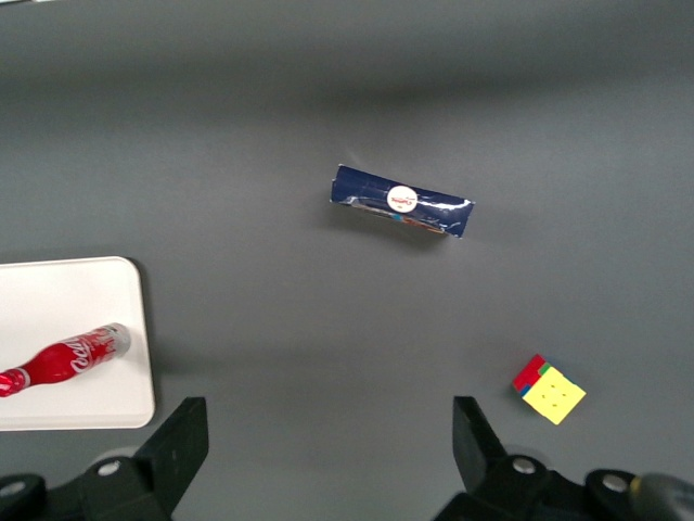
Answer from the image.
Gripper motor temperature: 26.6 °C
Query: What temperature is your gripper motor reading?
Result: My gripper motor is reading 26.6 °C.
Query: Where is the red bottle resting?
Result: It's lying on the white tray.
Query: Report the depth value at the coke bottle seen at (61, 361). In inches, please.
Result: Approximately 20.5 in.
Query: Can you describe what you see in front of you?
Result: I'm looking at a plain grey surface with a few small items spread across it. There's a white tray on the left with a red bottle lying on it, a dark blue package towards the top, and a small red and yellow blocky object on the right. Two black gripper fingers show at the bottom edge.
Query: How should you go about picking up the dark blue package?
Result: Grip it gently across its narrow side so the packaging doesn't get crushed.
